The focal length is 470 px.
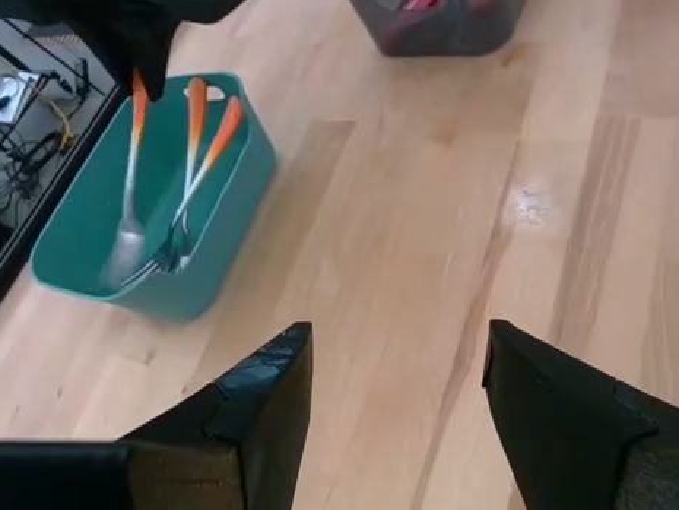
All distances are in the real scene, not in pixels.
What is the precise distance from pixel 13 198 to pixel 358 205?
9.015 feet

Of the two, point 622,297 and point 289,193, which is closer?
point 622,297

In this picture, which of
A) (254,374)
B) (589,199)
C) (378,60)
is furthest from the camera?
(378,60)

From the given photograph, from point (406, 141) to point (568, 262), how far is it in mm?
161

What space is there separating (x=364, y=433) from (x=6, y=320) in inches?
16.40

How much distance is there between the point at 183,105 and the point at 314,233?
18.4 centimetres

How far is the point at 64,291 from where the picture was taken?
0.336 m

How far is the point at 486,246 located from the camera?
1.009 ft

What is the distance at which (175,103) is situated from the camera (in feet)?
1.438

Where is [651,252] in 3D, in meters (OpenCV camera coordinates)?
(0.177, -0.002, 0.263)

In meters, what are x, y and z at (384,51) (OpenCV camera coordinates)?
(0.041, -0.185, 0.433)

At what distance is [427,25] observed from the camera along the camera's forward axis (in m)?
0.385

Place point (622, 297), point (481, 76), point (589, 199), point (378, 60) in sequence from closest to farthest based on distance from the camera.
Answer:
point (622, 297) → point (589, 199) → point (481, 76) → point (378, 60)

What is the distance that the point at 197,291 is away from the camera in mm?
361

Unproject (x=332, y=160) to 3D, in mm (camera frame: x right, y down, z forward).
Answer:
(-6, -80, 404)

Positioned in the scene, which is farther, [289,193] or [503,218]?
[289,193]

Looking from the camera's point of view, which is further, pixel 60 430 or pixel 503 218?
pixel 60 430

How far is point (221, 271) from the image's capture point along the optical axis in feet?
1.247

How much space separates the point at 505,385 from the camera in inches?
3.48

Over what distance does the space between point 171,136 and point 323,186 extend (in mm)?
175

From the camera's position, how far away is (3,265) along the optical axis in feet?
1.687

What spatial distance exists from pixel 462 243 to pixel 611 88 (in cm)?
15.1

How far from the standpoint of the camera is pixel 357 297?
330 millimetres
